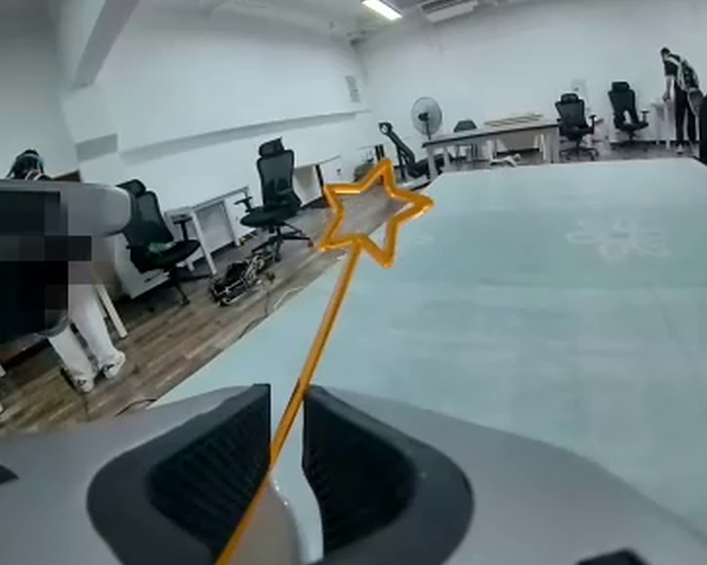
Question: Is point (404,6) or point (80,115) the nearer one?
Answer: point (80,115)

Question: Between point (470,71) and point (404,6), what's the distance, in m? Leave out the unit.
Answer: 1.68

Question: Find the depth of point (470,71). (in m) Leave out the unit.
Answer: 4.55

